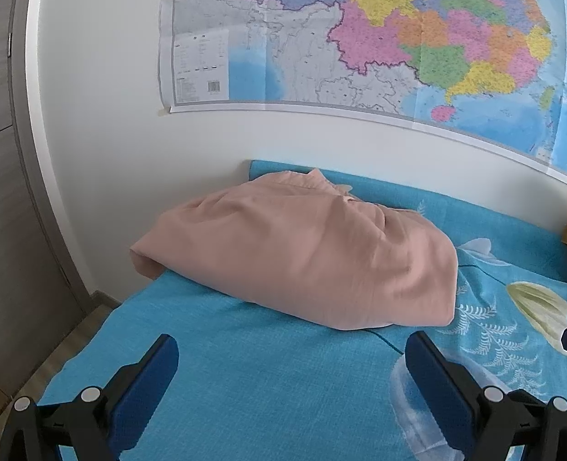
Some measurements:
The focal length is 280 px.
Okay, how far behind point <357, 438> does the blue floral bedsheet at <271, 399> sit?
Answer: 1.2 inches
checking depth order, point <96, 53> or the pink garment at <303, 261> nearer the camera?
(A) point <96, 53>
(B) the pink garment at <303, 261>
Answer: B
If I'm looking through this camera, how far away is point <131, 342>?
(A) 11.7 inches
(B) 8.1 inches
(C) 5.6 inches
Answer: B
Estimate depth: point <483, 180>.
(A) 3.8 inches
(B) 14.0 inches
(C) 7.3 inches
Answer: B
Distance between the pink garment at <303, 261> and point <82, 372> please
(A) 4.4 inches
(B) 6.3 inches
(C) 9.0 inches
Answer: C
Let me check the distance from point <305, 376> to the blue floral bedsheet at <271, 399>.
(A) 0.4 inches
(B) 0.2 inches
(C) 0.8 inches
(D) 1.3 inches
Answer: D
